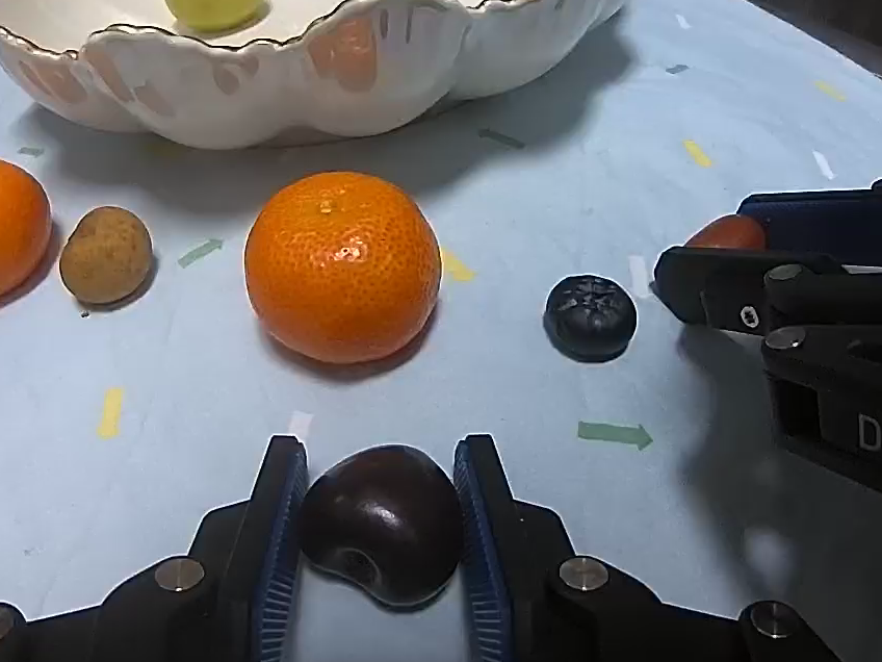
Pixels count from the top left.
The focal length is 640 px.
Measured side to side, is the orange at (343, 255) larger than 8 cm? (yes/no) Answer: no
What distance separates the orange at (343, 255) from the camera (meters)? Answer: 0.13
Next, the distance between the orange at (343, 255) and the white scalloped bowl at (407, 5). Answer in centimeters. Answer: 6
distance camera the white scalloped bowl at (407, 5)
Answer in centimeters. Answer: 13
